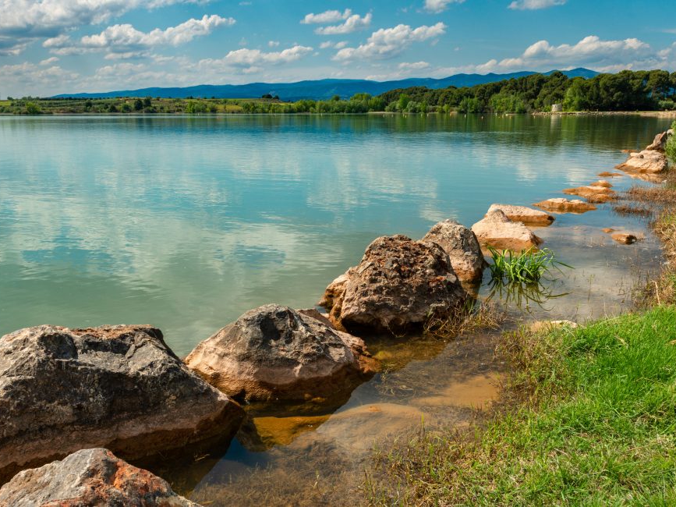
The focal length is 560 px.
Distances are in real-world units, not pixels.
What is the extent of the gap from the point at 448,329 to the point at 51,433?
23.5ft

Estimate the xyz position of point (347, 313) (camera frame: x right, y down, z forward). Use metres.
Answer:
(0.18, 1.20, 11.14)

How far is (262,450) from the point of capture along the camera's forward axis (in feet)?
23.6

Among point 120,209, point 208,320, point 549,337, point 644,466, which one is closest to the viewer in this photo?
point 644,466

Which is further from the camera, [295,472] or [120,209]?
[120,209]

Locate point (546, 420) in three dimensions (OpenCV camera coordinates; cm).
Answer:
(247, 198, 680)

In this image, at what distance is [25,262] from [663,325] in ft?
52.1

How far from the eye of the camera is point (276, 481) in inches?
257

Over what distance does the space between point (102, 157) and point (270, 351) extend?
143ft

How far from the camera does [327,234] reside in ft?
66.0

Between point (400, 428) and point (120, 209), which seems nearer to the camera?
point (400, 428)

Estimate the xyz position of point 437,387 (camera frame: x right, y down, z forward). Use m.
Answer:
(1.53, 2.08, 8.82)

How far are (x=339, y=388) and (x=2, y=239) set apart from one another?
15391 millimetres

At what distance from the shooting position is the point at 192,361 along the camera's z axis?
9.05 metres

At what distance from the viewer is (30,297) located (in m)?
13.3

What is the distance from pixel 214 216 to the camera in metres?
22.9

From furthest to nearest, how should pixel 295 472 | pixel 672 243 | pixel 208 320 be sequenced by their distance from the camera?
pixel 672 243 → pixel 208 320 → pixel 295 472

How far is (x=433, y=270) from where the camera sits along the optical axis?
11924 mm

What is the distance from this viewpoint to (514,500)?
5.47 meters

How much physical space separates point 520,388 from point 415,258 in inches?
166

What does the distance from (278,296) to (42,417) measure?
7.73m

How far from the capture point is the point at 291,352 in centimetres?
862
